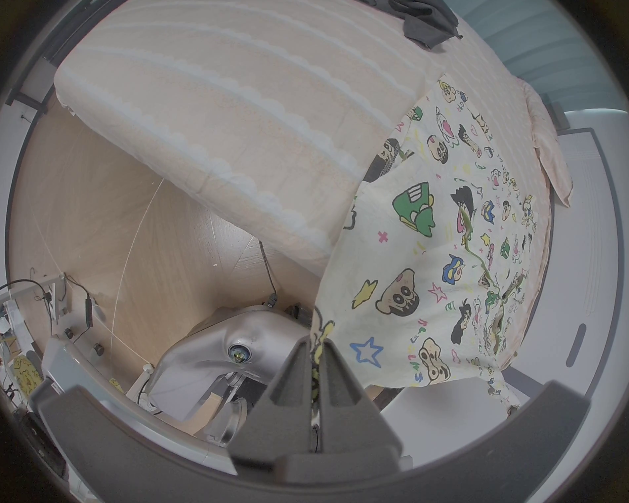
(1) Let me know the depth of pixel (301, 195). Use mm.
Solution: 149 mm.
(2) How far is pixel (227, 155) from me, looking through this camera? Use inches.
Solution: 5.2 in.
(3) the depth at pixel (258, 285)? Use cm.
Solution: 57.3 cm.
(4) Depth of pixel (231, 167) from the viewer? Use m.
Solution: 0.135 m.
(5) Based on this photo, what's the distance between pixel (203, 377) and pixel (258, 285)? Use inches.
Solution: 13.1 in.
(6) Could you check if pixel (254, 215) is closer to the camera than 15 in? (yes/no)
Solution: Yes.
